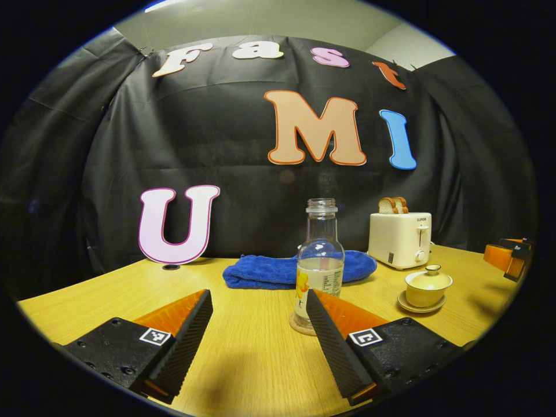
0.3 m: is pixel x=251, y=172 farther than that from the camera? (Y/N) Y
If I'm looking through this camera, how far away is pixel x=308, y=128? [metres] approx. 0.573 m
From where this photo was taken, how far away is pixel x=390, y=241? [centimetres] approx. 42.9 cm
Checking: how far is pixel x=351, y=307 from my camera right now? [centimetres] approx. 10.3 cm
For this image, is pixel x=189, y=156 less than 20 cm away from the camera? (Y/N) N
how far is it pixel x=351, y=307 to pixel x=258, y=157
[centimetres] approx. 54.1 cm
